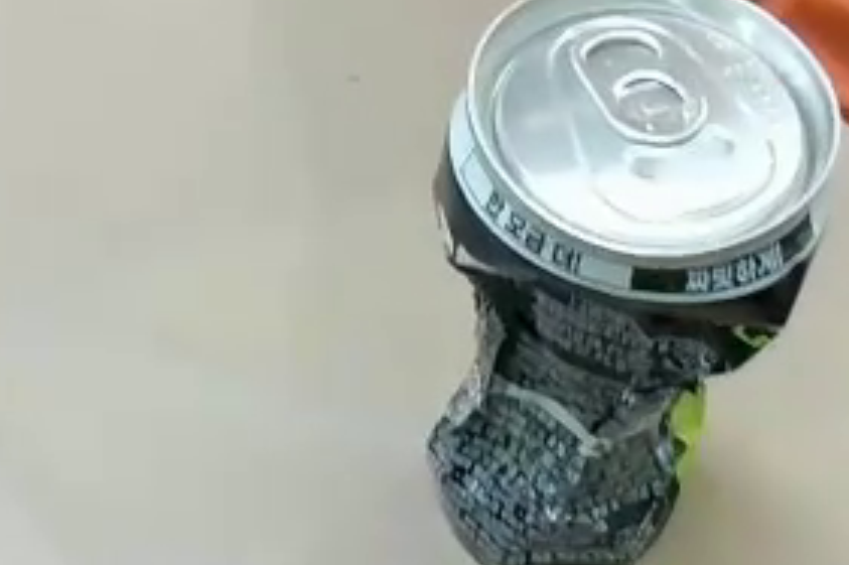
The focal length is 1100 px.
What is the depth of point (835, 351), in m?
0.27
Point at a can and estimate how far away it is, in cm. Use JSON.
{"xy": [642, 140], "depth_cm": 15.0}
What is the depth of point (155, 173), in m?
0.33
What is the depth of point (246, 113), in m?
0.34
